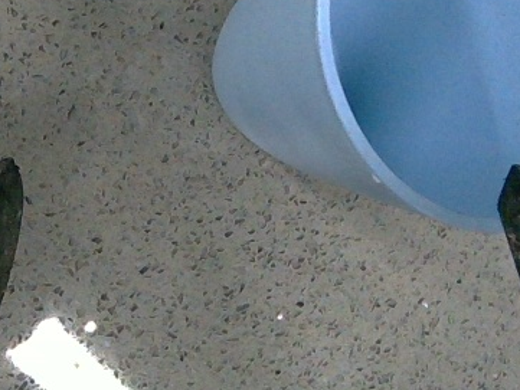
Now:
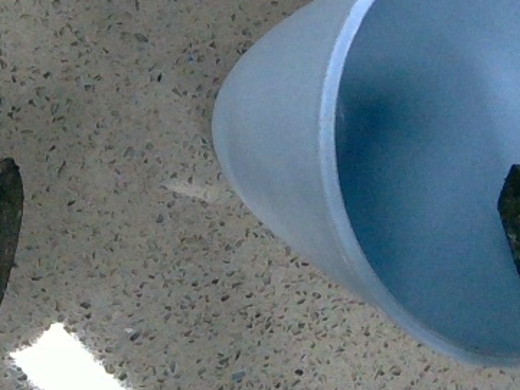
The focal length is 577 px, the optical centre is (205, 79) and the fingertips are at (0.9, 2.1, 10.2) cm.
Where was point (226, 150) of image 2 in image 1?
[229, 90]
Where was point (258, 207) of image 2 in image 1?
[265, 140]
